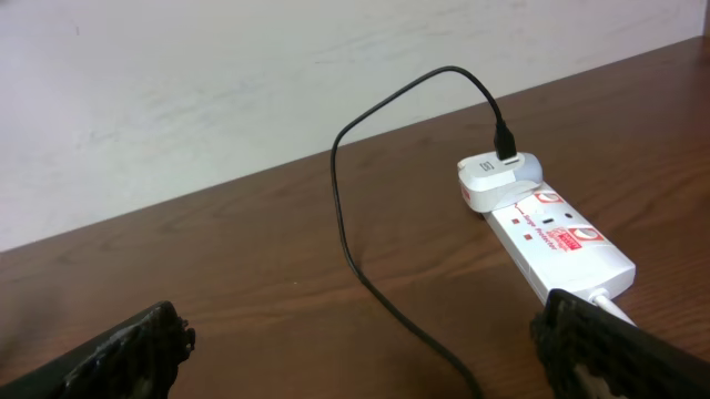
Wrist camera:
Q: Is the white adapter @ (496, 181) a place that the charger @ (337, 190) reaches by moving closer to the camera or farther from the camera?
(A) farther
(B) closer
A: B
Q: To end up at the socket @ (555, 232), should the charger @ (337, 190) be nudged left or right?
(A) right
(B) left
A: A
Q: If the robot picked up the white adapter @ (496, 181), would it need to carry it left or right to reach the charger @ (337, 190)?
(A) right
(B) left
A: B
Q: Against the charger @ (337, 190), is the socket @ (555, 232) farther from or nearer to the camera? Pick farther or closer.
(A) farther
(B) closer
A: B
